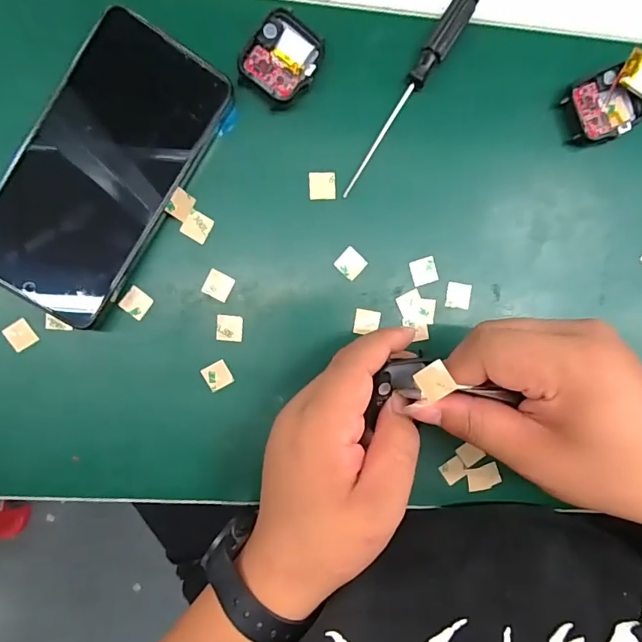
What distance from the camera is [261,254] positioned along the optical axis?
28.5cm

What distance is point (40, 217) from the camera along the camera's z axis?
0.27 m

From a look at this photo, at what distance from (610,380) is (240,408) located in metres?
0.20

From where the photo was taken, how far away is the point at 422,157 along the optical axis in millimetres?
292

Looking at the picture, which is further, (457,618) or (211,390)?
(211,390)

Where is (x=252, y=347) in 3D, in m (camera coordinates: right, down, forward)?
(-0.042, 0.018, 0.285)

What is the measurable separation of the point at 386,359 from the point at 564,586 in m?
0.15

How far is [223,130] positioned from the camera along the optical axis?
0.28 meters

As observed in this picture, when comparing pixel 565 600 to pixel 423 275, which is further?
pixel 423 275

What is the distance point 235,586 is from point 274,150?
245 millimetres

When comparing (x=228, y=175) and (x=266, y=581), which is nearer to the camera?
(x=266, y=581)

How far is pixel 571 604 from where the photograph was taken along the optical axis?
0.20 meters

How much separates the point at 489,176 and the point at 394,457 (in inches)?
7.40

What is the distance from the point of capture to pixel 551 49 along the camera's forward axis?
0.968 feet

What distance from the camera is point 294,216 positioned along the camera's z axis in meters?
0.29

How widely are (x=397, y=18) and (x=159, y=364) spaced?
24.4cm

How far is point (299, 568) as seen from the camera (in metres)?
0.21

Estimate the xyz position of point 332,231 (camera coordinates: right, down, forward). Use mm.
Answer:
(7, -53, 288)

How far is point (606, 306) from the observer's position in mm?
299

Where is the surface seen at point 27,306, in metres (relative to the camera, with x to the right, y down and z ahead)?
(-0.169, -0.007, 0.273)

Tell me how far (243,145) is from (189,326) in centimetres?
11.0
